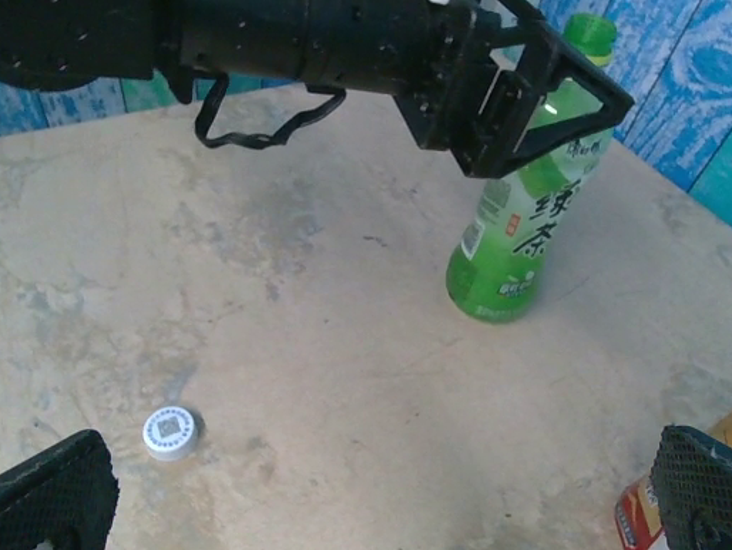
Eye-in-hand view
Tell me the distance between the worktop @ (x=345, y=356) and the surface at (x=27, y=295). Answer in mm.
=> 230
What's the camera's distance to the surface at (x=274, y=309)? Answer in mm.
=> 413
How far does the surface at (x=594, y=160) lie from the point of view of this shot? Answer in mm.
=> 322
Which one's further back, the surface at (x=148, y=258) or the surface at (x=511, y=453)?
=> surface at (x=148, y=258)
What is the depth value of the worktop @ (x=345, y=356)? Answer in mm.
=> 392
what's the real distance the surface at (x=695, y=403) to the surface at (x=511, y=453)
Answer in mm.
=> 150
